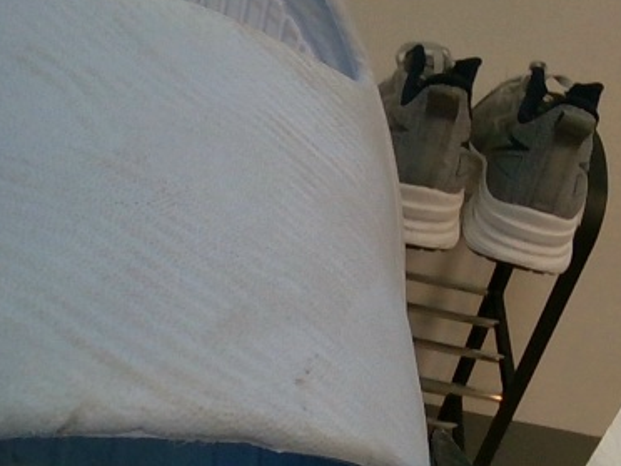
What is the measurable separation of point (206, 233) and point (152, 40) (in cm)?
3.4

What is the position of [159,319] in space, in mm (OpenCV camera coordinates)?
(-16, 9, 72)

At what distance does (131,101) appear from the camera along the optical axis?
9.0 cm

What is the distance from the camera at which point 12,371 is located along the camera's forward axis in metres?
0.065

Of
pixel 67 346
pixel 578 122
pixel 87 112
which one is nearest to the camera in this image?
pixel 67 346

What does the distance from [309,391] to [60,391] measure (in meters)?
0.027

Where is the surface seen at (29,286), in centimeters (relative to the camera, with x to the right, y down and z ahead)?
(-2.9, 0.6, 7.1)

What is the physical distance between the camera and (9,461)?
0.365 ft

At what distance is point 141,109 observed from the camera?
0.296 feet

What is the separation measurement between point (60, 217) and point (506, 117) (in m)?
0.412

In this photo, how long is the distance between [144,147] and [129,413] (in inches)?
1.39

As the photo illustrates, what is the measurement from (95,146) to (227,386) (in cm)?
3.5

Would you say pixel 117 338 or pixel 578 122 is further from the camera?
pixel 578 122

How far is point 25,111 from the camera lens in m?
0.087

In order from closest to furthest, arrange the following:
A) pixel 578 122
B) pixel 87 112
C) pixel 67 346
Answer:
pixel 67 346
pixel 87 112
pixel 578 122

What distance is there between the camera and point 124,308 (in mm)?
71

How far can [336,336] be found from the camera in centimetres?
8.3

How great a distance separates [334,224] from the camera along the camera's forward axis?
9.6 centimetres

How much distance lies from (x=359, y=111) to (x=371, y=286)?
0.037m

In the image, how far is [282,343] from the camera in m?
0.078

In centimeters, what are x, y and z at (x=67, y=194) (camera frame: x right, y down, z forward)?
(-2.8, -0.4, 7.9)

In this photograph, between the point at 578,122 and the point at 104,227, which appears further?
the point at 578,122

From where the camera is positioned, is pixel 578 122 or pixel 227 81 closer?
pixel 227 81
